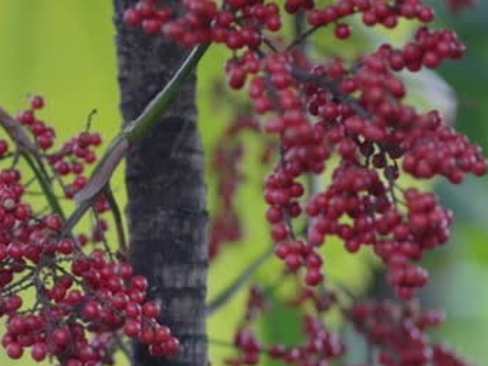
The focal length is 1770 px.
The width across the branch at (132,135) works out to 1.0 cm.
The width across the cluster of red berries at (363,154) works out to 13.6 cm.
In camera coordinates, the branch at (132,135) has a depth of 99.9 cm.
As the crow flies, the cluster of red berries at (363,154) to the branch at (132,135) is 14.1 cm.
